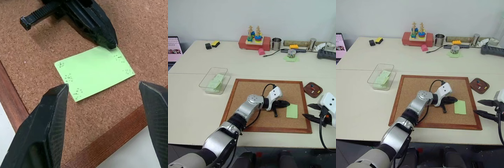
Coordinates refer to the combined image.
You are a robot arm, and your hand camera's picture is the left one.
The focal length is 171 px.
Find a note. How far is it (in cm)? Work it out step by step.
Pixel: (94, 72)
Opposite edges: (64, 82), (124, 56)
Apparent size = √((124 - 64)² + (82 - 56)²) = 65 px
Physical size ≈ 7.5 cm
Distance = focal length · physical size / apparent size = 171 · 7.5 / 65 = 19.7 cm
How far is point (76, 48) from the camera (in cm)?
19.9
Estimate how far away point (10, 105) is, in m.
0.17
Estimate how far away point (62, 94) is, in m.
0.09
